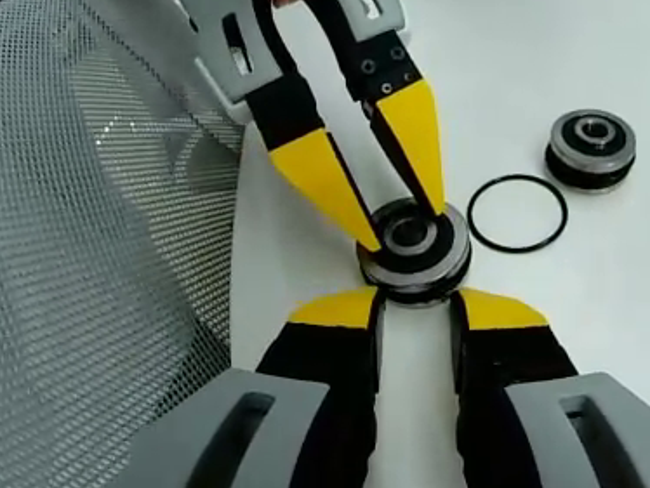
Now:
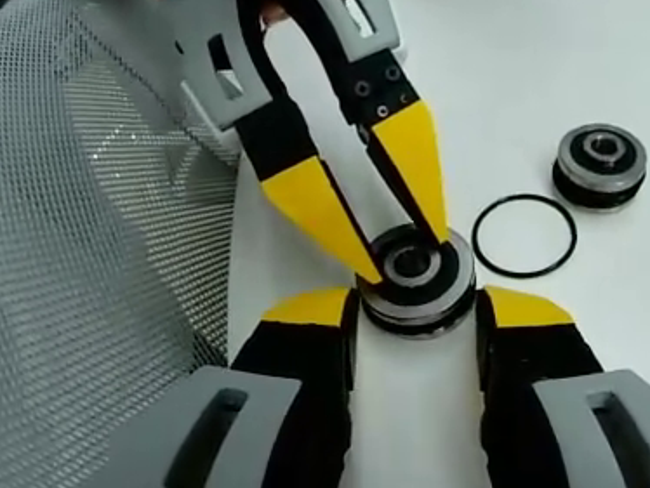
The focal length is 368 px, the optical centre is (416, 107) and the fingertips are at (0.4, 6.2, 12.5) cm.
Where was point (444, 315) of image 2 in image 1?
[438, 284]
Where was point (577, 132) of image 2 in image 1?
[569, 117]
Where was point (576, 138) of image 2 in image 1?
[568, 121]
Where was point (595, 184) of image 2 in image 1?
[586, 166]
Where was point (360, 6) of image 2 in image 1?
out of view
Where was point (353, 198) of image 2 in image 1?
[356, 169]
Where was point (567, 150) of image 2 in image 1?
[559, 133]
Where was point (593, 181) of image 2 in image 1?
[584, 162]
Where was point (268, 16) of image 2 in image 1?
out of view
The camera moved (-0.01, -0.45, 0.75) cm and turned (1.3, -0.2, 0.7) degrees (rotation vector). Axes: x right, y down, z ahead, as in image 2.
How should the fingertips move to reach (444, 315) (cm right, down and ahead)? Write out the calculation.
Match in image 1: (438, 284)
Lens distortion: too large to triangulate
Depth ≈ 10.4 cm
Right of the camera ≈ 0.9 cm
Down from the camera ≈ 6.6 cm
From the fingertips = (right, down, depth) - fingertips = (0.9, 6.6, 10.4) - (0.4, 6.2, 12.5) = (0.5, 0.4, -2.1) cm
Between the fingers? yes
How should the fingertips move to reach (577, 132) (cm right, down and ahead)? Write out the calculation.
Match in image 1: (569, 117)
Lens distortion: too large to triangulate
Depth ≈ 16.0 cm
Right of the camera ≈ 7.5 cm
Down from the camera ≈ 1.2 cm
From the fingertips = (right, down, depth) - fingertips = (7.5, 1.2, 16.0) - (0.4, 6.2, 12.5) = (7.1, -5.0, 3.5) cm
Between the fingers? no
